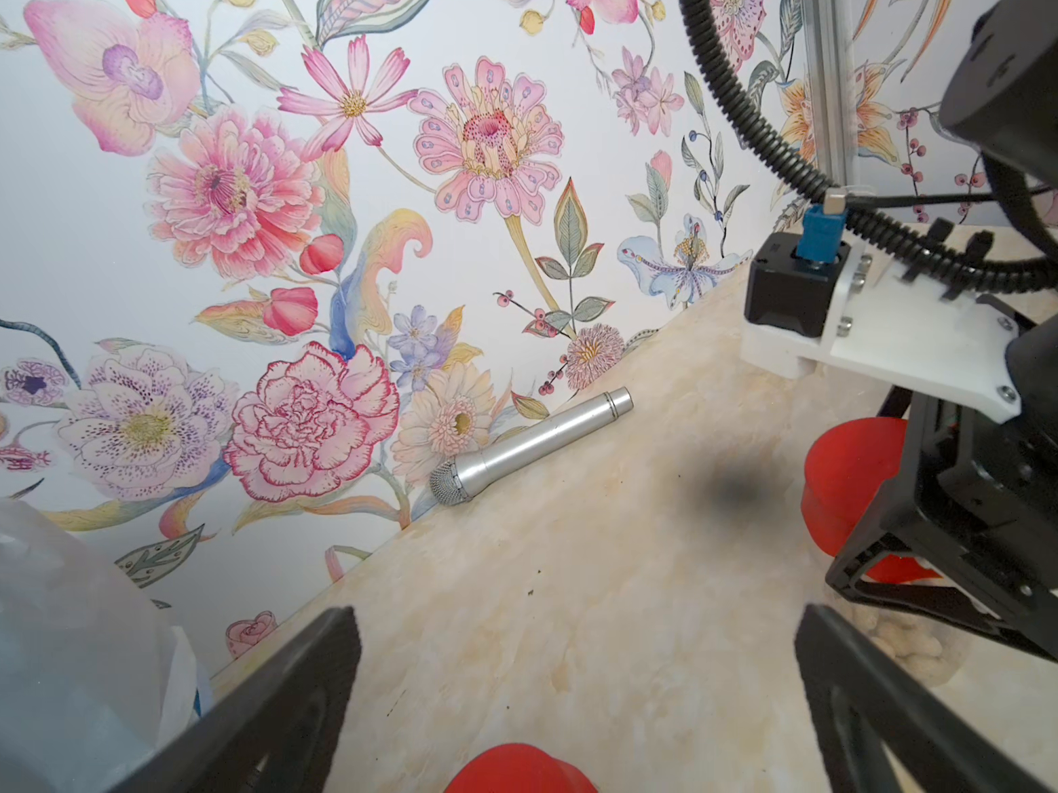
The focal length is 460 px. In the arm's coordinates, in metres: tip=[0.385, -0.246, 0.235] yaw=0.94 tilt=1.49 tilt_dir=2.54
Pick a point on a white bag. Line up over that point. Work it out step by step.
White bag: pixel (67, 672)
Where the gripper would land: below the picture
Offset right in the picture ≈ -0.227 m
Offset up in the picture ≈ 0.042 m
Picture right, in the arm's axes = (cos(yaw), sin(yaw)) = (cos(0.94), sin(0.94)) = (0.590, 0.808)
Picture up, in the arm's axes = (-sin(yaw), cos(yaw)) = (-0.808, 0.590)
Move = offset right × picture right + offset up × picture up = -0.227 × (0.590, 0.808) + 0.042 × (-0.808, 0.590) = (-0.168, -0.159) m
New position = tip + move = (0.385, -0.246) + (-0.168, -0.159) = (0.217, -0.405) m
Length of the move = √((-0.168)² + (-0.159)²) = 0.231 m
Already lined up (within 0.02 m)? 0.231 ≥ 0.02, so no
